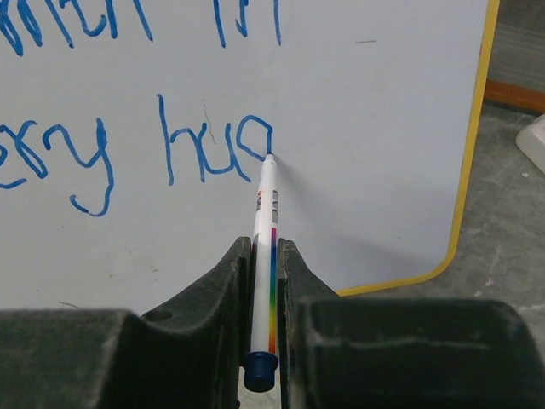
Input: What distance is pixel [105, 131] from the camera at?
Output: 19.2 centimetres
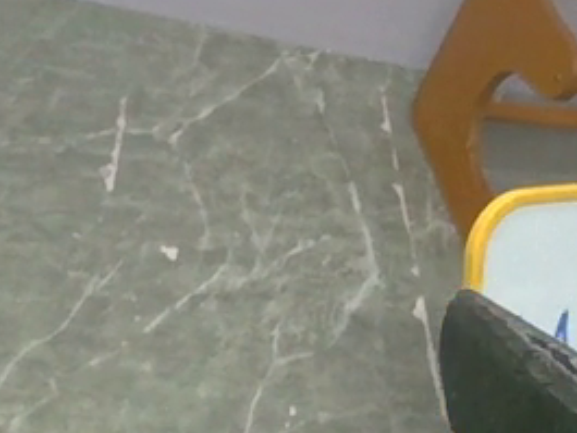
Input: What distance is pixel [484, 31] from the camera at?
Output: 71.0 centimetres
